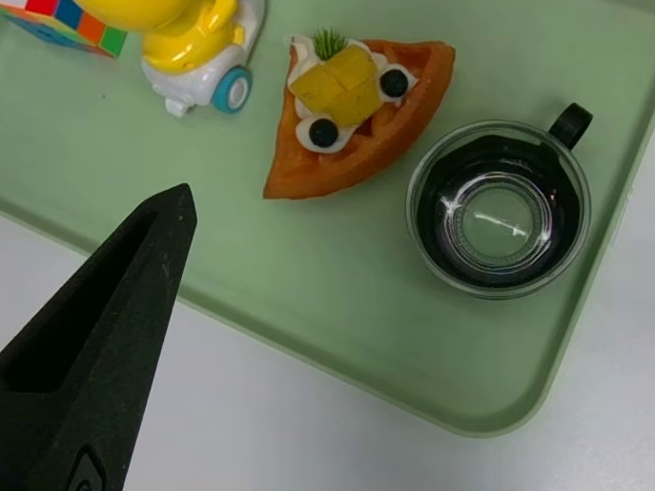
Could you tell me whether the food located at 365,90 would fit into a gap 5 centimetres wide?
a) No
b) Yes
a) No
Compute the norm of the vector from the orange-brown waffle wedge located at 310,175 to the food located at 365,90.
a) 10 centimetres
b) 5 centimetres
b) 5 centimetres
